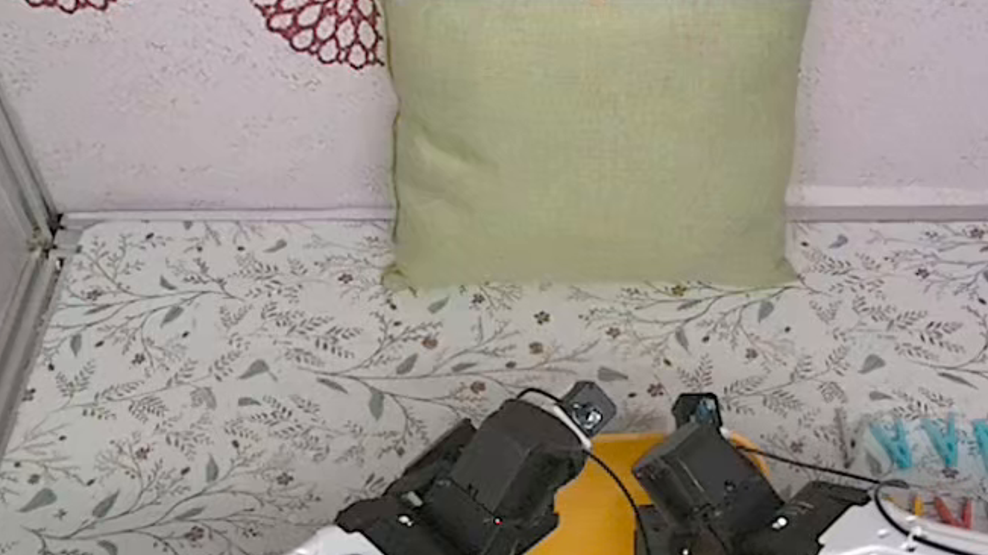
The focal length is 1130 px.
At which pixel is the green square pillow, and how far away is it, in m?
(550, 138), 1.031 m
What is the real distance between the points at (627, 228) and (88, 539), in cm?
56.7
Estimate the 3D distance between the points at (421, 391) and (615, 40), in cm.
38.0
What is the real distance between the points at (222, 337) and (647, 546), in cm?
52.3
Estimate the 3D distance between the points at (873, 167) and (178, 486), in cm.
80.6
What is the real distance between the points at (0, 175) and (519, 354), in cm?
58.7
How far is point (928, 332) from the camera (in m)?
1.145
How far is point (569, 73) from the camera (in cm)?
98.6
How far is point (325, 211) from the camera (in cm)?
126.5
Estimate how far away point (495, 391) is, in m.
1.097
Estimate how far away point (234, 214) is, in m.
1.263
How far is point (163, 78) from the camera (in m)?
1.151
